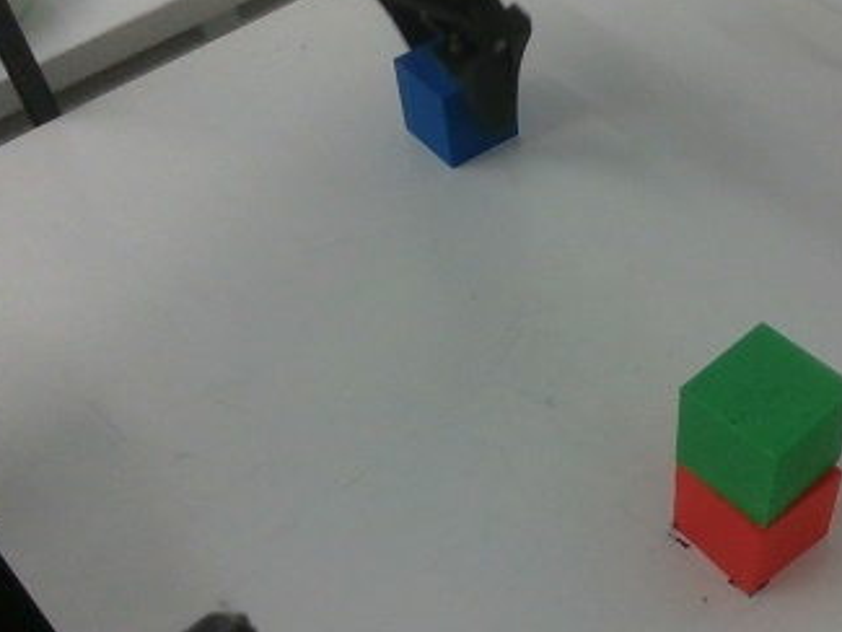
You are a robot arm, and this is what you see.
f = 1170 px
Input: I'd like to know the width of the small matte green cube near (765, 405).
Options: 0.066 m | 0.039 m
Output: 0.066 m
